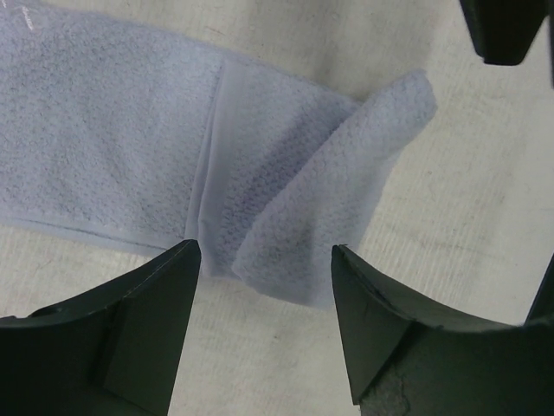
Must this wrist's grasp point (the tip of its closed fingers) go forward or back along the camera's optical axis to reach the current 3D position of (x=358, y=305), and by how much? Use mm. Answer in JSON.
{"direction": "back", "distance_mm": 51}

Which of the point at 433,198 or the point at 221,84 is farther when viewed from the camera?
the point at 433,198

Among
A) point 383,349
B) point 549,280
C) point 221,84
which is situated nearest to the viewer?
point 383,349

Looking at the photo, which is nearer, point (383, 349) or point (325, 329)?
point (383, 349)

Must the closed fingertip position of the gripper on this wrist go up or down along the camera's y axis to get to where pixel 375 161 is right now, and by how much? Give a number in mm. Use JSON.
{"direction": "up", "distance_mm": 40}

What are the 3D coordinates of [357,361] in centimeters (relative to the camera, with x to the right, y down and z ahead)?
(2.5, 4.5, 10.2)

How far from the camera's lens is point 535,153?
0.235m

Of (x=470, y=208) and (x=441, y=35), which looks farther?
(x=470, y=208)

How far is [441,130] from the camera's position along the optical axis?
220 millimetres

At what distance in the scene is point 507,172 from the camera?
0.766 feet

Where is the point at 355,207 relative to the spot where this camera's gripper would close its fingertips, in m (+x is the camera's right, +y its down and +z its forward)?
(0.044, -0.019, 0.017)

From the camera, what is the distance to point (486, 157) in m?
0.229

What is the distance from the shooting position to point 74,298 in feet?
0.279

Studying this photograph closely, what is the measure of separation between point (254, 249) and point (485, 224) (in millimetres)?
176

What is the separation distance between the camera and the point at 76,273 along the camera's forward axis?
0.190m

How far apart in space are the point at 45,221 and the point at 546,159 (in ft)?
1.062

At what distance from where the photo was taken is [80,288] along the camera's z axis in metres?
0.192

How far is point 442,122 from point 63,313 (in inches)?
8.97

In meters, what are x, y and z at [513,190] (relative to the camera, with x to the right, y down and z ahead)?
(0.168, -0.015, 0.236)

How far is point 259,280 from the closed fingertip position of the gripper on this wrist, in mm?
16

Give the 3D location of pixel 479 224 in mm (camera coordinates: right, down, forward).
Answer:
(143, 8, 235)

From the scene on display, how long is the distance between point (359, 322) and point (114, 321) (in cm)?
6.5

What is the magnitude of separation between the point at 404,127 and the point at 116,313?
0.131 metres

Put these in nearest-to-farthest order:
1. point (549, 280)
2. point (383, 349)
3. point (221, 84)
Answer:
point (383, 349)
point (221, 84)
point (549, 280)

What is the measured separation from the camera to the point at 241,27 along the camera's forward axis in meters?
0.189

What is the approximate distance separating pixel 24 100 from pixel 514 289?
33.4cm

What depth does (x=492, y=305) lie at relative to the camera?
0.809ft
